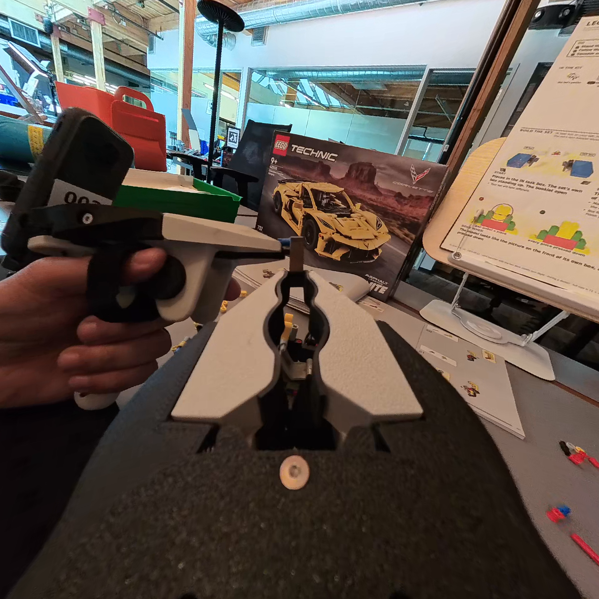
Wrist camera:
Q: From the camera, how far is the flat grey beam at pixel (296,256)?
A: Roughly 148 millimetres
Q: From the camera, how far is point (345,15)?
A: Roughly 3585 millimetres
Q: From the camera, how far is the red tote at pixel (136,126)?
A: Roughly 1136 millimetres
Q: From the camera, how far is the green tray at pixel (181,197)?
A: Roughly 509 millimetres
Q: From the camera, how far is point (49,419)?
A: Roughly 161 millimetres
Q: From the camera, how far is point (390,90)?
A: Roughly 3801 millimetres
